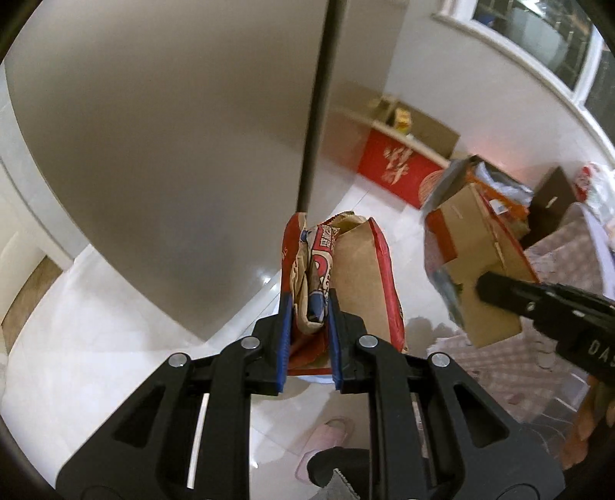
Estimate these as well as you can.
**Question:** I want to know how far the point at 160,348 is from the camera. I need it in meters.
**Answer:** 0.613 m

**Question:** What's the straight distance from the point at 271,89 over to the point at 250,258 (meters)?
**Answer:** 0.423 m

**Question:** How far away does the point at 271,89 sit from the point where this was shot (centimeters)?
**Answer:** 29.5 cm

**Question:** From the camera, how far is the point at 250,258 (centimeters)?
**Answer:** 60.4 cm

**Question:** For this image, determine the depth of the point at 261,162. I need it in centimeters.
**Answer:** 39.8 cm

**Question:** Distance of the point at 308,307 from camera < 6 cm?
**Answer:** No

